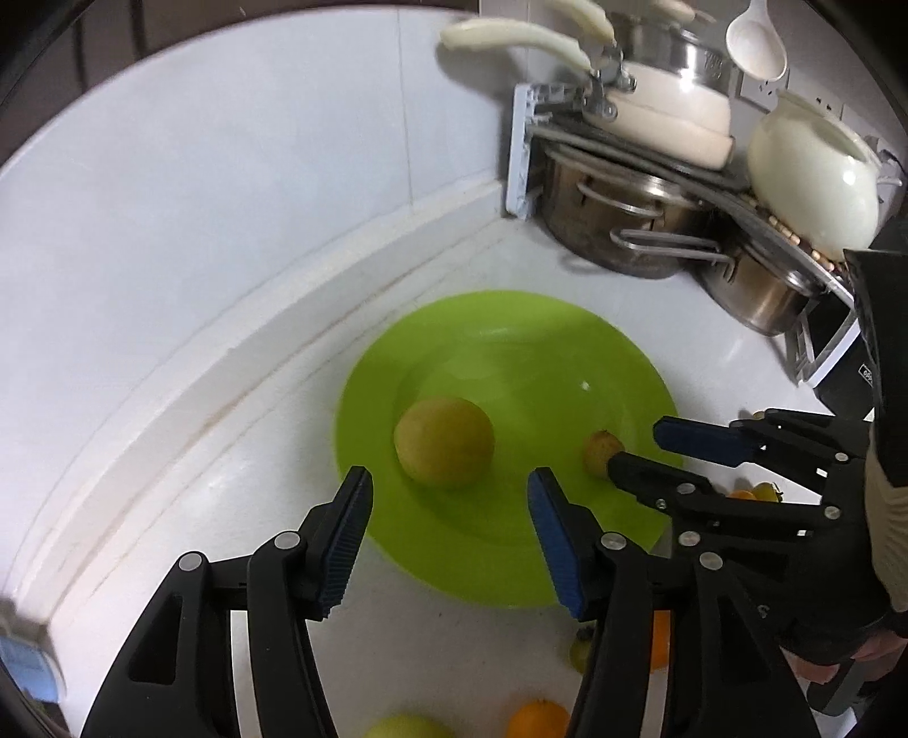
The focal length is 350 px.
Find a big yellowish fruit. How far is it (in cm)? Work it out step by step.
Position in the image: (444, 441)
Edge pixels: (393, 441), (495, 441)
Size in pixels = 495 - 393 = 102 px
Real size ≈ 5.3 cm
Depth = focal length × real size / size in pixels = 350 × 5.3 / 102 = 18.2 cm
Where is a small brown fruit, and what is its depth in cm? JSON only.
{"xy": [599, 455], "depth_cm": 18.4}
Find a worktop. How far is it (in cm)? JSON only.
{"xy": [454, 642], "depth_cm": 14.7}
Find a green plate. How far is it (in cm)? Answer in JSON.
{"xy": [511, 352], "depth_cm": 25.4}
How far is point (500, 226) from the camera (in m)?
0.374
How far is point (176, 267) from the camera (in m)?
0.158
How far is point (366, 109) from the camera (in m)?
0.193
